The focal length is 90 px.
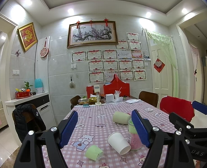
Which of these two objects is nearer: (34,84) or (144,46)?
(34,84)

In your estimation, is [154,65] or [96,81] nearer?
[96,81]

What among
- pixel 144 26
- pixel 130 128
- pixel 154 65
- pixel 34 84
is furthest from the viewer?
pixel 154 65

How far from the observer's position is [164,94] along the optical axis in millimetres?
2046

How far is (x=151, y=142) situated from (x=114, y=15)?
7.086 feet

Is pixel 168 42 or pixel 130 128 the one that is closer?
pixel 130 128

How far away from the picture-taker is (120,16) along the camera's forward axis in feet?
4.927

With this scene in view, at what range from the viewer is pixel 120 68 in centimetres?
154.5

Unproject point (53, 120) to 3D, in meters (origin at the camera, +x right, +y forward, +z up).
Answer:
(-1.026, 1.436, -0.720)

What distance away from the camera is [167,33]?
161.5 centimetres

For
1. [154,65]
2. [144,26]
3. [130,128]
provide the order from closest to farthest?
[130,128], [144,26], [154,65]

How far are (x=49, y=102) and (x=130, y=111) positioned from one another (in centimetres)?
148.6

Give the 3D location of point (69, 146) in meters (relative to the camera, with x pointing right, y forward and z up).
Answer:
(-0.159, 0.302, -0.287)

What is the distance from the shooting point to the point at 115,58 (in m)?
1.533

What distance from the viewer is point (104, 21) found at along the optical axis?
1474 mm

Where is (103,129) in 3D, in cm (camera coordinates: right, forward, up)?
(-0.2, 46.1, -26.8)

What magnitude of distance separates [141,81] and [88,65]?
41.81 inches

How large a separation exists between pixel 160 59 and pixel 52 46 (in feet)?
9.056

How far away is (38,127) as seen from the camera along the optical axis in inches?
31.46

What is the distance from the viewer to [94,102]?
1.107 m

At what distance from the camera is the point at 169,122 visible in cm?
38.9

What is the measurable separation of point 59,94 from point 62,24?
1.527m

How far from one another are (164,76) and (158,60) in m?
0.489
